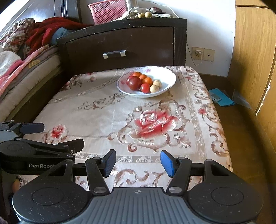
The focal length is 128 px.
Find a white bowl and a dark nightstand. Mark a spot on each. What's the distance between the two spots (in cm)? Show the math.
White bowl: at (170, 74), depth ≈ 38.6 cm
Dark nightstand: at (120, 43), depth ≈ 41.9 cm
Offset in the image plane ≈ 22.7 cm
Depth offset = 41.9 - 38.6 = 3.3 cm
Total distance = √(offset in the image plane² + depth offset²) = √(22.7² + 3.3²) = 22.9 cm
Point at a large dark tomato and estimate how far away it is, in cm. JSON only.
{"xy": [134, 83], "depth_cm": 36.0}
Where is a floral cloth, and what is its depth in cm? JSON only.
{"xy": [107, 113], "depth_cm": 34.2}
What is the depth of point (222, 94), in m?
0.791
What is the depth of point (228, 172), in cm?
6.2
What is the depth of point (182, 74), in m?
0.433
